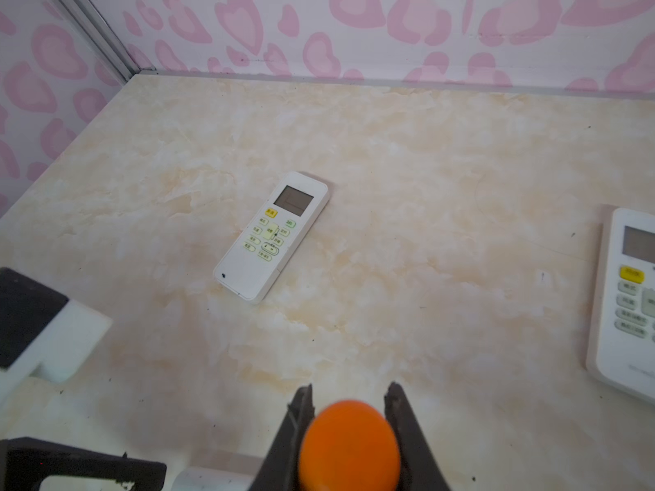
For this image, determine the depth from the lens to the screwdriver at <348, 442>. 2.6 inches.
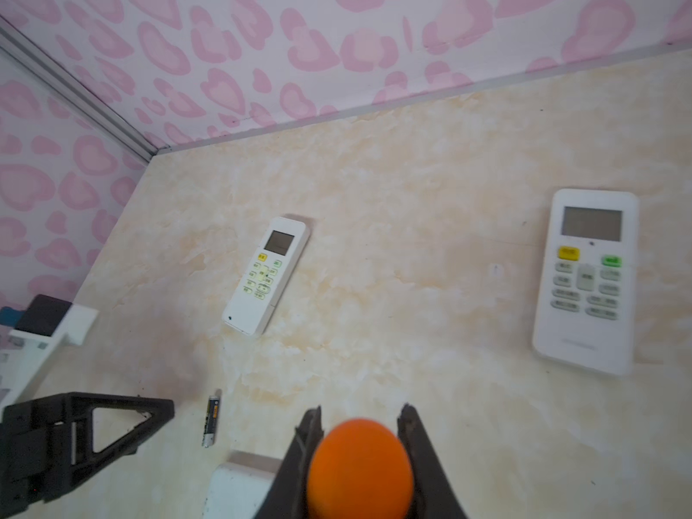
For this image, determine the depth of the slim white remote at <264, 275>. 13.0 inches.
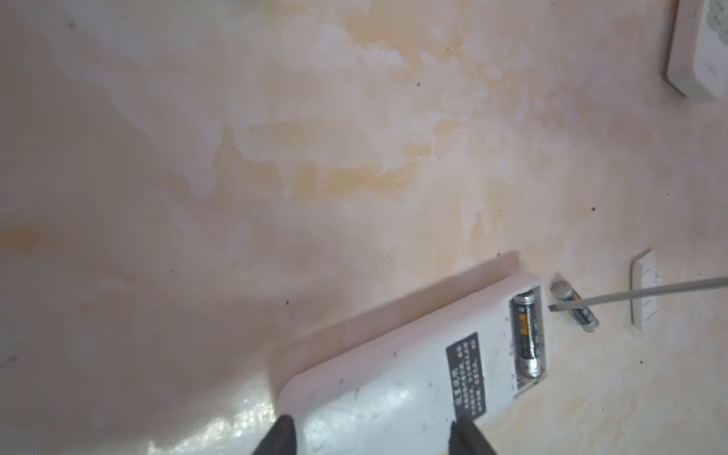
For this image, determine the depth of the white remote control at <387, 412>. 4.5 inches.
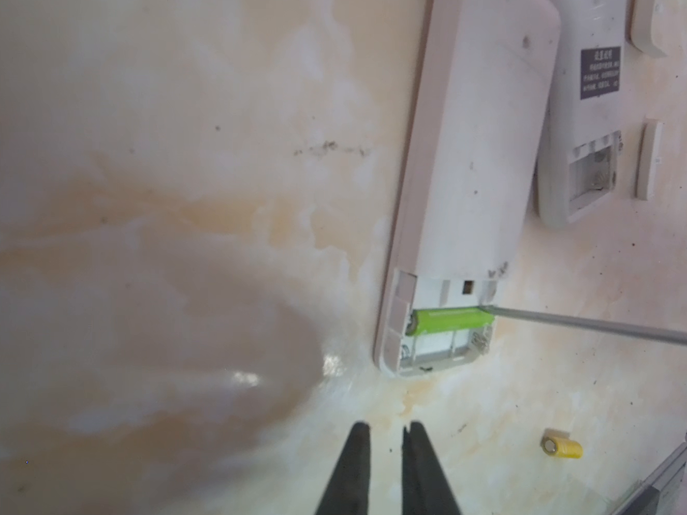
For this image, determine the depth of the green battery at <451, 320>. 4.6 inches.
